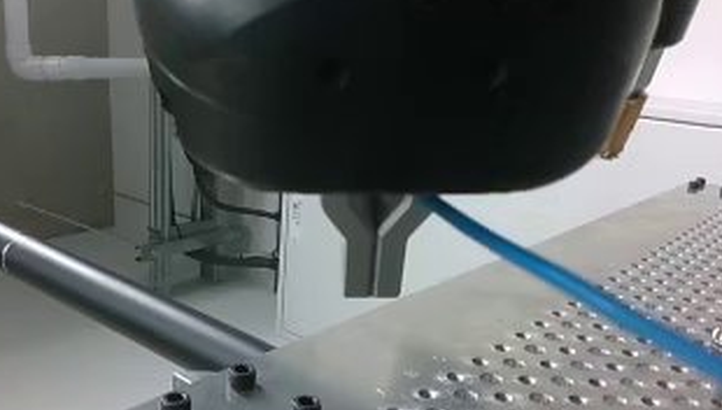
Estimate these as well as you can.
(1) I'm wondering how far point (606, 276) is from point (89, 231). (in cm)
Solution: 246.6 centimetres or so.
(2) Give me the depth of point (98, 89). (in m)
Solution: 2.572 metres from the camera.
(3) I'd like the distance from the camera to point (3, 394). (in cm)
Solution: That's 152.6 centimetres.
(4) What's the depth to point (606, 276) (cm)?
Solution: Estimated at 41.6 centimetres.
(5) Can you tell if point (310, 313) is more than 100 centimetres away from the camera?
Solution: Yes.
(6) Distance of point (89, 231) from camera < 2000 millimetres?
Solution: No.
